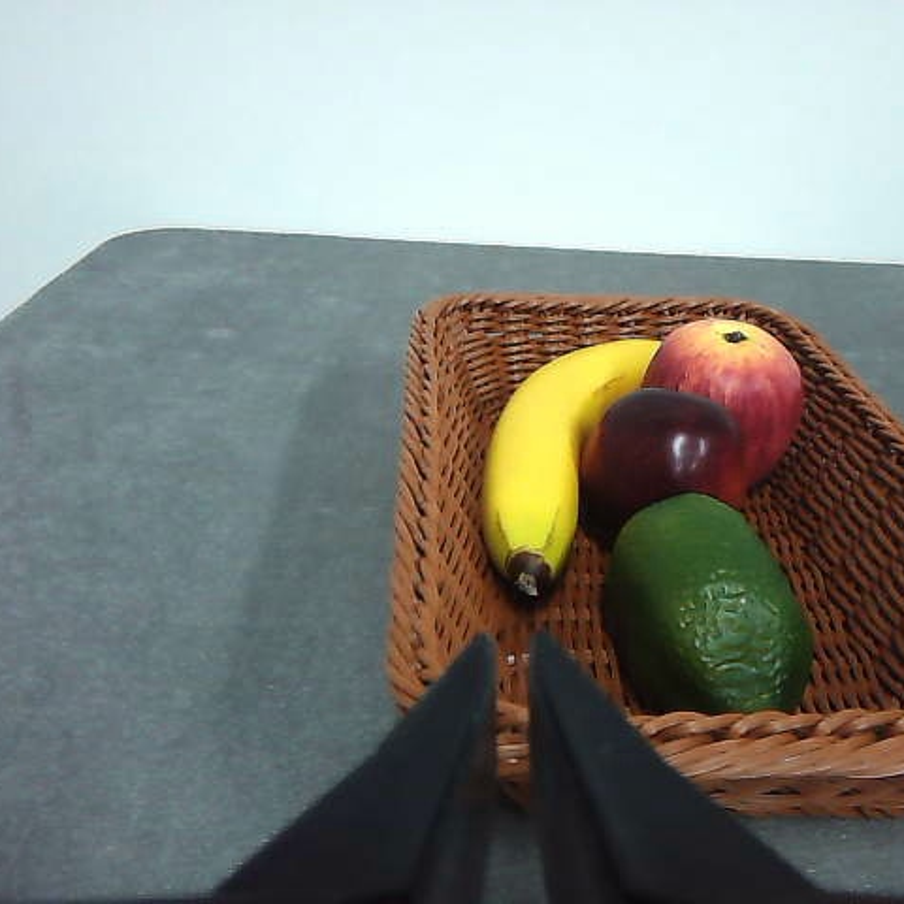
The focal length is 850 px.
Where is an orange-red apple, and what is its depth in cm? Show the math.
Position in the image: (735, 379)
Edge pixels: (679, 327), (788, 447)
Size in pixels = √((788 − 679)² + (447 − 327)²) = 162 px
Physical size ≈ 6.9 cm
Depth = focal length × physical size / size in pixels = 850 × 6.9 / 162 = 36.2 cm
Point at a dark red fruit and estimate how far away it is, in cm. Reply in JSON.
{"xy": [661, 451], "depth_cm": 31.2}
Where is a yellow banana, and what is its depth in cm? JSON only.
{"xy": [547, 452], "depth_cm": 33.1}
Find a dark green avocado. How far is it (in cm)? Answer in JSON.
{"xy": [707, 607], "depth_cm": 24.5}
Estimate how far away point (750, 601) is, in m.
0.244
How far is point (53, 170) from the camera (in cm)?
68.0
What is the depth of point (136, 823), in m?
0.238
